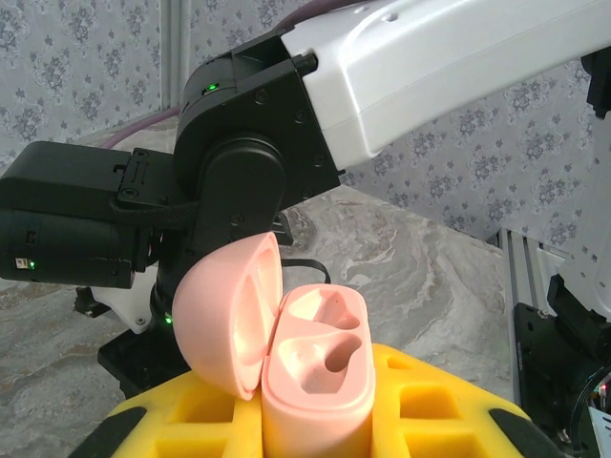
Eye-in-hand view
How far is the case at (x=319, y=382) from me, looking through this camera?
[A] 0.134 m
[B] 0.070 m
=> [B]
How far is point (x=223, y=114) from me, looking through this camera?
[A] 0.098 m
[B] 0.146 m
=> [B]
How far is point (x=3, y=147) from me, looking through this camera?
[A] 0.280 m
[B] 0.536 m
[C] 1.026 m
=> [B]
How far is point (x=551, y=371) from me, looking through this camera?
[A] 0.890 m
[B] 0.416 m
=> [B]
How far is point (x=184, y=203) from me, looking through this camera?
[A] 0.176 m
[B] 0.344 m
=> [A]
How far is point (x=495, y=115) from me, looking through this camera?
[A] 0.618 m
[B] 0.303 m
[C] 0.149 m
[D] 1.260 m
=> [A]
